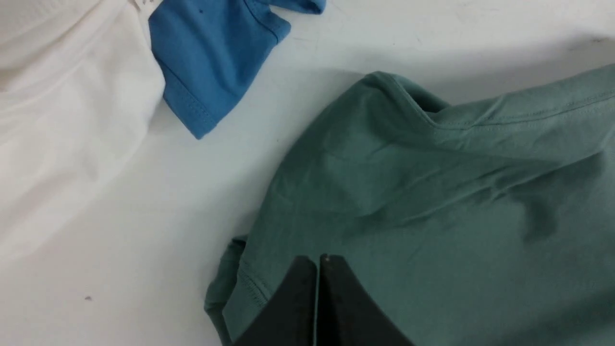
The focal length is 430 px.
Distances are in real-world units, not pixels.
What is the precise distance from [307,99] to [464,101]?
0.335 ft

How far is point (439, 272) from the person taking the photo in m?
0.281

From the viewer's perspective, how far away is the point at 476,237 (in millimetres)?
284

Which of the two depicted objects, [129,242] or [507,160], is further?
[507,160]

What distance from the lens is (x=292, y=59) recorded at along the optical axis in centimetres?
25.9

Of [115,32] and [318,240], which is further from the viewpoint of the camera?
[318,240]

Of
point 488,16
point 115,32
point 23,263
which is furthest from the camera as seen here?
point 488,16

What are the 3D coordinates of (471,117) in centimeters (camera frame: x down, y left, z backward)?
(-3.7, -9.6, -25.8)

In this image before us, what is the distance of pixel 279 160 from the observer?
0.858ft

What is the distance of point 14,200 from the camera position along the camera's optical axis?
0.223 meters

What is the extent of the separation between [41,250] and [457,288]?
25.0 centimetres

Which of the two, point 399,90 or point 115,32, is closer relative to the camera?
point 115,32

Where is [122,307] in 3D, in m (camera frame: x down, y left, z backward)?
(0.074, 0.107, -0.250)

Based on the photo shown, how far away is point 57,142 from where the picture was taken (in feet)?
0.722

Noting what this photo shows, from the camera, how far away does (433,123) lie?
25.5 cm

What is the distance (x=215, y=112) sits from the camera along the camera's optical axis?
0.772 feet

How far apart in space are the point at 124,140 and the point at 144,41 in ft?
0.183

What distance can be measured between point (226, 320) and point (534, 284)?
0.204m

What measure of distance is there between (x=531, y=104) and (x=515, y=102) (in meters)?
0.011

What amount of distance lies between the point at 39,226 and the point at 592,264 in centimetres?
34.6

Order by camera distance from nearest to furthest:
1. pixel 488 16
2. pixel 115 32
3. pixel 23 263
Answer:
pixel 115 32, pixel 23 263, pixel 488 16

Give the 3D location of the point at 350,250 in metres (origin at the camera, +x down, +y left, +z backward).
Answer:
(0.045, -0.025, -0.270)

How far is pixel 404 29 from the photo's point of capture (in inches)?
10.63
